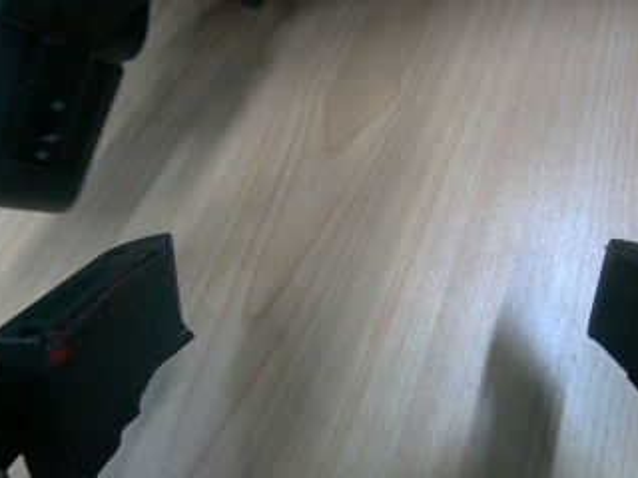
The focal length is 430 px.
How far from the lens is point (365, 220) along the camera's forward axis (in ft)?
0.422

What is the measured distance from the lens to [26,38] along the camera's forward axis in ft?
0.248

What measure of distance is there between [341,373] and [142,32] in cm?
8.7

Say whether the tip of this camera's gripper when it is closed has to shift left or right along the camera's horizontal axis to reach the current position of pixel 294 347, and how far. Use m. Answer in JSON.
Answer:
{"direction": "left", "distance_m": 0.023}

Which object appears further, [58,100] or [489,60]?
[489,60]

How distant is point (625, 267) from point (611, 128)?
0.080 metres

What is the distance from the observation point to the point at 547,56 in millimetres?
150

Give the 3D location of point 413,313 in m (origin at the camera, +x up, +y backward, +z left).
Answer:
(-0.020, -0.116, -0.026)

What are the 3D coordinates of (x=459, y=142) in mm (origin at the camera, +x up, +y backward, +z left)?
(31, -138, -46)

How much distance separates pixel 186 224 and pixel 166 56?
7.2 cm

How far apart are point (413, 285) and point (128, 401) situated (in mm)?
77

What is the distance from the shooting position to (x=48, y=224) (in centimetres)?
13.7

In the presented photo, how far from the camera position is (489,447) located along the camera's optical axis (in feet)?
0.331

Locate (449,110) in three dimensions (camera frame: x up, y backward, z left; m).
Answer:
(0.043, -0.143, -0.044)

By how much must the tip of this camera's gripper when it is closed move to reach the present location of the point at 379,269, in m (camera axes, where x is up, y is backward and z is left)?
(-0.001, -0.009, -0.001)

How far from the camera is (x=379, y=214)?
0.129 meters

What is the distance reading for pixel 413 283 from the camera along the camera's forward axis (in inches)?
4.69

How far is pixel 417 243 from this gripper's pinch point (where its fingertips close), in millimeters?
18

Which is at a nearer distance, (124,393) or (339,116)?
(124,393)

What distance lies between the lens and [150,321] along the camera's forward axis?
0.073m

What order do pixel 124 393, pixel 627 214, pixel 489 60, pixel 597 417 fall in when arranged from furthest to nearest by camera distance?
pixel 489 60 → pixel 627 214 → pixel 597 417 → pixel 124 393

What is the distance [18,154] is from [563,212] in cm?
13.6

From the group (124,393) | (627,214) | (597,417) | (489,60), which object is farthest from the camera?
(489,60)

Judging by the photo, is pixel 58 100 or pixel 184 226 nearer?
pixel 58 100

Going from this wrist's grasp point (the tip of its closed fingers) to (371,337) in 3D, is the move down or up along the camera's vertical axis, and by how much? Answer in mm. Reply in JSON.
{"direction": "down", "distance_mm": 19}

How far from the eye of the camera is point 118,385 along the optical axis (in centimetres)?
6.4

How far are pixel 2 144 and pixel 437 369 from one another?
106mm
